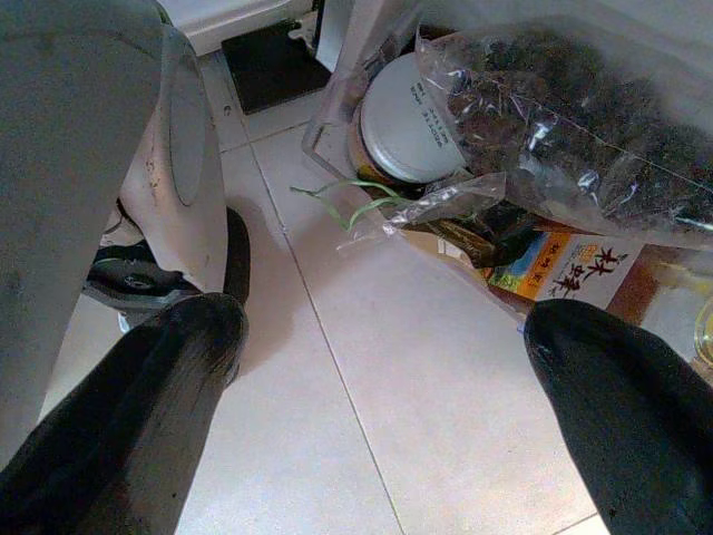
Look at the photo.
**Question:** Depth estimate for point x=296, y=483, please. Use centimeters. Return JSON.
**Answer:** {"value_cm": 54.3}

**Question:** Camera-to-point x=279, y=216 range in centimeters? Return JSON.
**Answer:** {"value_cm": 54.4}

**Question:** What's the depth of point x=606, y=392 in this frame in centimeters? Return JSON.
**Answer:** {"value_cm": 7.3}

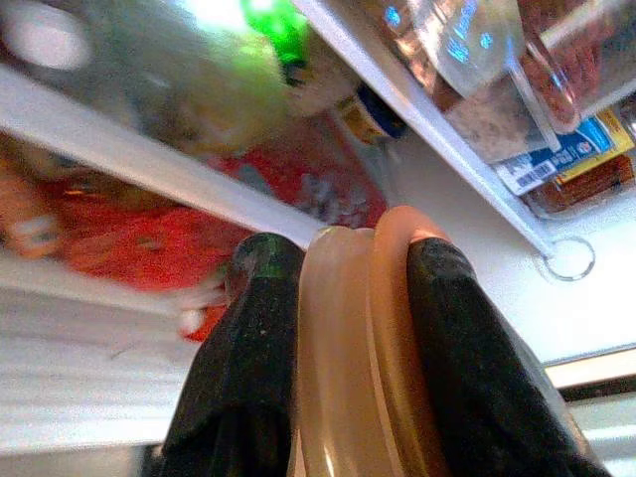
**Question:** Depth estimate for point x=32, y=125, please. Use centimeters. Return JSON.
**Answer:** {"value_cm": 21.8}

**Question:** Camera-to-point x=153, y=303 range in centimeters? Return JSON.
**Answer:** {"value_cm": 44.5}

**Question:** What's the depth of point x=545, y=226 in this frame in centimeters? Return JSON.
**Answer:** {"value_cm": 43.1}

